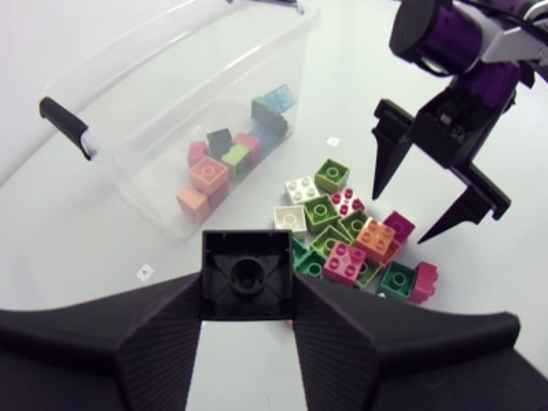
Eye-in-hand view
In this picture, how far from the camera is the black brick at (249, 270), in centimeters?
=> 10.2 centimeters or so.
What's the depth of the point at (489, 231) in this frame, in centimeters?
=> 32.8 centimeters.
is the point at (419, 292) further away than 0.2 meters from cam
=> yes
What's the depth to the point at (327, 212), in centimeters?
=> 34.0 centimeters.
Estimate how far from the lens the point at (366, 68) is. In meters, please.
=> The point at (366, 68) sits about 0.533 meters away.
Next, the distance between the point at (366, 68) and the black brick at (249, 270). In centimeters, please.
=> That's roughly 54.7 centimeters.
